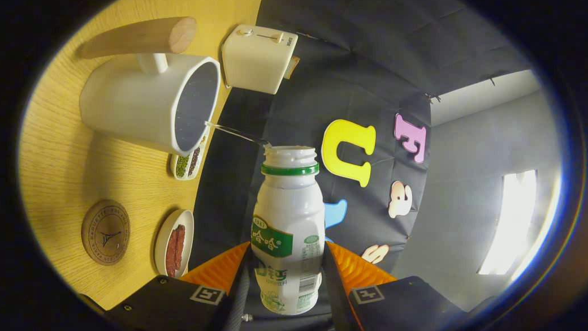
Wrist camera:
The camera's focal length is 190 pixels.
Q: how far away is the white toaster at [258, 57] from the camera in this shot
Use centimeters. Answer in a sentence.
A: Looking through the camera, the white toaster at [258, 57] is about 38.6 cm away.
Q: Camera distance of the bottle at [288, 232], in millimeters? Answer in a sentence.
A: The camera is separated from the bottle at [288, 232] by 101 mm.
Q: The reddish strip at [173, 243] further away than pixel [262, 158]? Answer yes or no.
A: No.
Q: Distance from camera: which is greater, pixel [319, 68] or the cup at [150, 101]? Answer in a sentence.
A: Between pixel [319, 68] and the cup at [150, 101], the one lying at greater depth is pixel [319, 68].
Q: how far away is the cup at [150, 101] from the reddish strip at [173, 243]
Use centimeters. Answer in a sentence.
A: As the crow flies, the reddish strip at [173, 243] to the cup at [150, 101] is 34.7 cm.
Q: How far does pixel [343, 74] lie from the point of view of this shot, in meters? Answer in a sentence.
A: Pixel [343, 74] sits 0.902 m from the camera.
